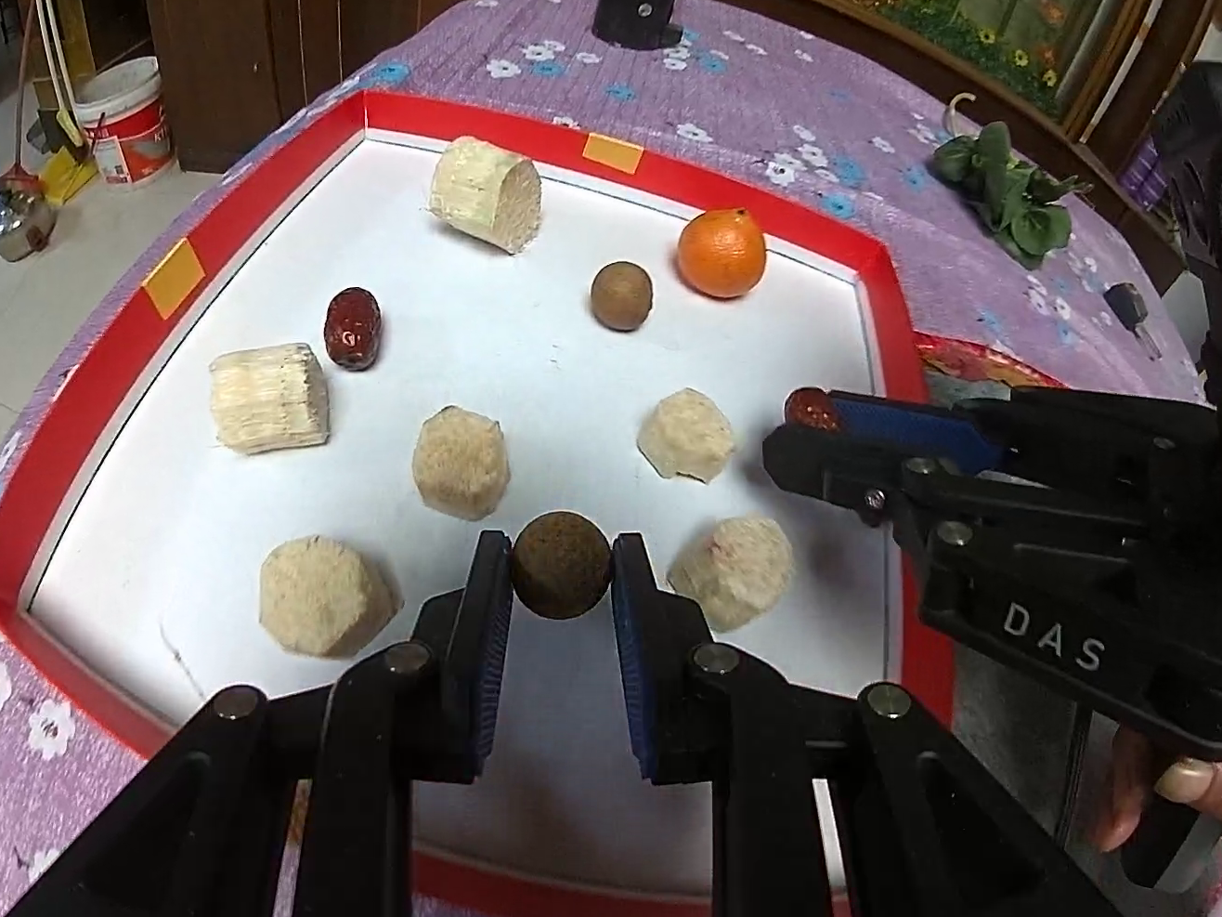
(1) Suppose the right side of the image were blacked out. Would the red date be hidden?
Solution: no
(2) With a barrier placed midway between the brown round fruit seen at (621, 295) and the red date, which side of it in the image, left or right, would the arm reach to grab the brown round fruit seen at (621, 295)?
Solution: right
(3) The red-rimmed white tray seen at (893, 294) sits toward which compass direction, west or east, if this photo was taken with the camera level and looking north?
Solution: east
(4) Hooking the red-rimmed white tray seen at (893, 294) and towing it rightward across the picture would take it which way, away from the centre or toward the centre?
Solution: away from the centre
